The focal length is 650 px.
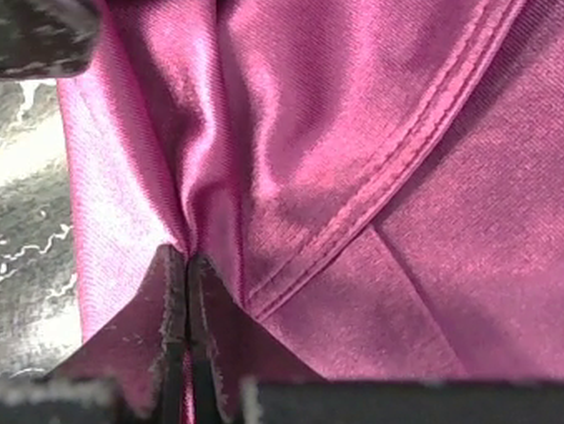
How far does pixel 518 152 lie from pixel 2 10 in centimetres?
9.2

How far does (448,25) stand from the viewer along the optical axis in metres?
0.118

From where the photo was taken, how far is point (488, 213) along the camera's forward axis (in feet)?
0.423

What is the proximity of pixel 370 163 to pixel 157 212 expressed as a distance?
0.150 ft

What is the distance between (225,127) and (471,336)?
0.065 m

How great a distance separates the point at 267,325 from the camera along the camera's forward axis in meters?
0.155

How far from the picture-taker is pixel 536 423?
0.035 metres

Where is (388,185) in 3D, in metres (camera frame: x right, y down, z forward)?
(0.021, -0.005, 0.132)

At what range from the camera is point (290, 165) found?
0.455ft

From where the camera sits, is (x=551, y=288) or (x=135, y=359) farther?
(x=551, y=288)

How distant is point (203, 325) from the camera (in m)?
0.098

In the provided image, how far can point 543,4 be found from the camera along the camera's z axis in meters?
0.115

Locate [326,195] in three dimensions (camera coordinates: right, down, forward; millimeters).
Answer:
(9, -4, 139)

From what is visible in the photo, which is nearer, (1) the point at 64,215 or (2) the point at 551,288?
(2) the point at 551,288

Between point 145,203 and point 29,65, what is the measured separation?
57 millimetres

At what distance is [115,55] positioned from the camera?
136 mm

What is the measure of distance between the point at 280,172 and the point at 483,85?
0.043m

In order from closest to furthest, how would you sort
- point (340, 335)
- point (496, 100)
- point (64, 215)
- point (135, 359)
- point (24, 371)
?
point (135, 359), point (496, 100), point (340, 335), point (64, 215), point (24, 371)

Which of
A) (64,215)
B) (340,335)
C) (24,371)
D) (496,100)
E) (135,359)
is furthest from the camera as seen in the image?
(24,371)

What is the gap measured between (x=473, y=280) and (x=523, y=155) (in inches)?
1.03

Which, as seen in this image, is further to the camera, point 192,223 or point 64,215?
point 64,215

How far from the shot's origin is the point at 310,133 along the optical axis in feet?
0.444

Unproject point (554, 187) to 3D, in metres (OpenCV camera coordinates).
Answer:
(0.048, -0.005, 0.123)
